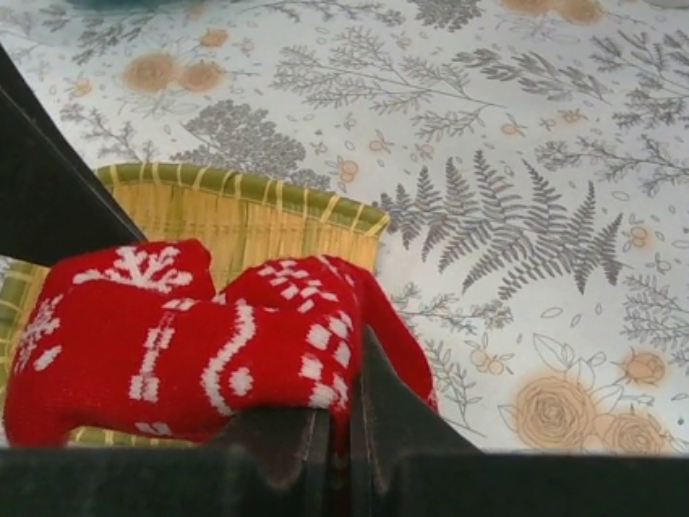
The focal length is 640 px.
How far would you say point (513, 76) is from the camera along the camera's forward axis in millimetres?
438

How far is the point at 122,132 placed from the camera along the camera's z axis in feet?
1.48

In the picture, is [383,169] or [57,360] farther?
[383,169]

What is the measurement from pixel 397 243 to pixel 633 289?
0.448 feet

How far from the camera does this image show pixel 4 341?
345mm

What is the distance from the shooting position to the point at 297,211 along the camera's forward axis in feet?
1.21

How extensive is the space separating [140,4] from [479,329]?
369mm

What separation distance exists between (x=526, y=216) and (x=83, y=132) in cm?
31.1

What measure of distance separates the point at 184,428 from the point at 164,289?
46 millimetres

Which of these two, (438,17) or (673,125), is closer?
(673,125)

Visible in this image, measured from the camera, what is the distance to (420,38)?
464 mm

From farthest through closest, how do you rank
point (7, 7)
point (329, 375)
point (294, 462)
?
point (7, 7)
point (329, 375)
point (294, 462)

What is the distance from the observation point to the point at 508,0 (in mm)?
473

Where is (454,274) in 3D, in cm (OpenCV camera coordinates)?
(6.5, 0.9, 37.3)

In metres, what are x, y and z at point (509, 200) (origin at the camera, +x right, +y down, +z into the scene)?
(0.102, -0.036, 0.392)

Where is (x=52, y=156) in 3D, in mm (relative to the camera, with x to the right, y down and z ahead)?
(-72, -25, 157)

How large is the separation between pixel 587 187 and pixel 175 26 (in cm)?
32.9

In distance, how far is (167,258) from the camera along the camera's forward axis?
14.3 cm

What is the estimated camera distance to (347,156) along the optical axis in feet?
1.38

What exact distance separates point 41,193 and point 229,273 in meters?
0.21

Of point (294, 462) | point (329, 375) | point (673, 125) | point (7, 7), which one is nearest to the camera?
point (294, 462)

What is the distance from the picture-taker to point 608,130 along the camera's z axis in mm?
410

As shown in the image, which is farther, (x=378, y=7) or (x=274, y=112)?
(x=378, y=7)
